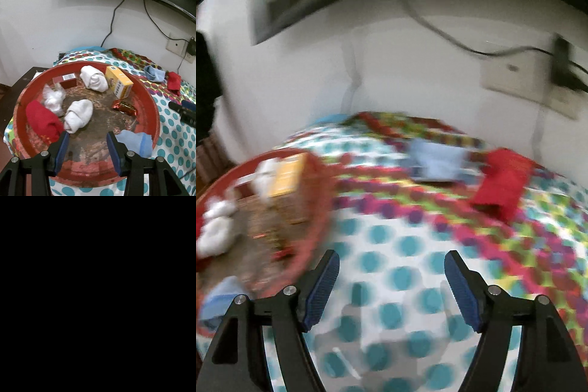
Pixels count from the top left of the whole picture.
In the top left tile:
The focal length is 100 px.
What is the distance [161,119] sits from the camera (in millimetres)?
241

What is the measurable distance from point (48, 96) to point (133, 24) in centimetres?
42.4

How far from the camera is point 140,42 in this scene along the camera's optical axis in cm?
38.5

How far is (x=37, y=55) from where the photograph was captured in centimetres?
56.9

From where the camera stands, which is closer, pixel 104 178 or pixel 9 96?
pixel 104 178

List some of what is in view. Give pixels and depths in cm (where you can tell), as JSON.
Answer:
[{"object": "red box", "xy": [65, 80], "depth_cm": 26.2}, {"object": "shiny red wrapper", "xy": [125, 108], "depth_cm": 23.5}, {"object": "light blue sock", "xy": [137, 142]}, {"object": "yellow box", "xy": [119, 83], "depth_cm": 25.1}, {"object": "big red basin", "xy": [153, 105], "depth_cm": 22.2}, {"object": "crumpled plastic bag", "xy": [53, 98], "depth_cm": 20.9}]

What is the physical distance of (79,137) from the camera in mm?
192

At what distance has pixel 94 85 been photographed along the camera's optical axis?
0.882 ft

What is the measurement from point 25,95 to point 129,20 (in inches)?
18.18

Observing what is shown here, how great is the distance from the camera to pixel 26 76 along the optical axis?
551mm

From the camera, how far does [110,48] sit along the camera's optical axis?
0.445 metres

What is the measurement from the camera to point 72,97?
0.263 m

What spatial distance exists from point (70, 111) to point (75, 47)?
41.9 cm

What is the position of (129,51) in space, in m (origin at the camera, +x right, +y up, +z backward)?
(0.147, 0.215, -0.429)

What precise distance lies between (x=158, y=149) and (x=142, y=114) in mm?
99

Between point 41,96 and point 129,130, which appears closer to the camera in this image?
point 129,130

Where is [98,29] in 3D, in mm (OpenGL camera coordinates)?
(9, 308, -395)

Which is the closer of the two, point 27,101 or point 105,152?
point 105,152
